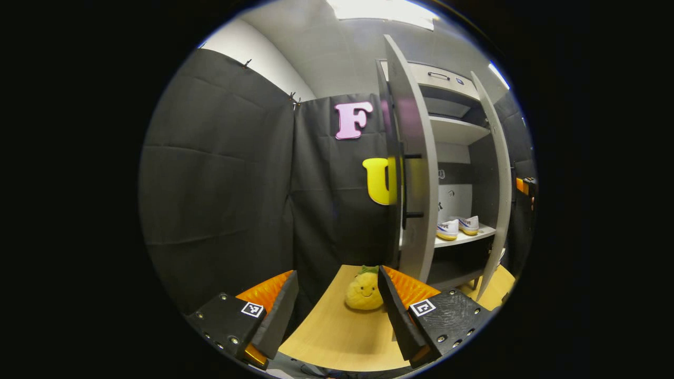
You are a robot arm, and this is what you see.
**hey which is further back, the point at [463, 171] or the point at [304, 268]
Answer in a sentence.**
I think the point at [304, 268].

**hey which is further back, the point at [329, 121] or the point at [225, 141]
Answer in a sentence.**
The point at [329, 121] is more distant.

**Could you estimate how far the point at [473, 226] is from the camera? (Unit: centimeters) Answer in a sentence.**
Its depth is about 54.1 cm.

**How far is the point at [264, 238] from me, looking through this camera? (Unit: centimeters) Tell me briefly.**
103.2 cm.

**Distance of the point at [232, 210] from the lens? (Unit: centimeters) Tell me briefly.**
Roughly 81.2 cm from the viewpoint.

